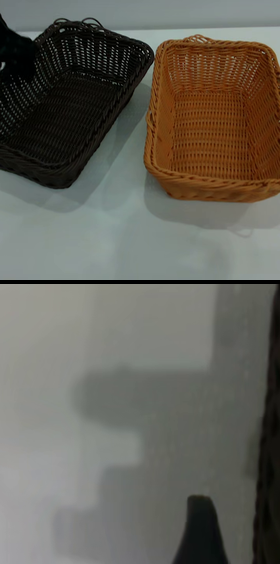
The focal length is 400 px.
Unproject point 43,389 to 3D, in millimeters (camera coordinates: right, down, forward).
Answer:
(-54, -19, 229)

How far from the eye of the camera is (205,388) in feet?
0.739

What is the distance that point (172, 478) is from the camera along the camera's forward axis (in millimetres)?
224

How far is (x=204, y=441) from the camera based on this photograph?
0.224m

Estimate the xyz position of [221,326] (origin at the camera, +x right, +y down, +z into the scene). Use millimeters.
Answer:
(46, -55, 226)

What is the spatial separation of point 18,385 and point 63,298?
5.5cm

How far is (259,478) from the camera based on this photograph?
221mm

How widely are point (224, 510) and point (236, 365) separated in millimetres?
81

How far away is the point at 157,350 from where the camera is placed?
0.745 feet

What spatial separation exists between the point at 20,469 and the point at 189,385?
10.5cm

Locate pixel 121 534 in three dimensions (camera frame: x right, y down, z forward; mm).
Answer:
(-10, 62, 223)

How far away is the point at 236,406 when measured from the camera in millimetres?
224

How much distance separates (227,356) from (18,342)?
117 mm

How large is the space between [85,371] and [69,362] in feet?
0.035

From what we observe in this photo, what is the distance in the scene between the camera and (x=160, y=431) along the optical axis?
8.86 inches

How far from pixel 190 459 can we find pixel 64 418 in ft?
0.244

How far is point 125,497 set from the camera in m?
0.224

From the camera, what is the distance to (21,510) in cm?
22.6
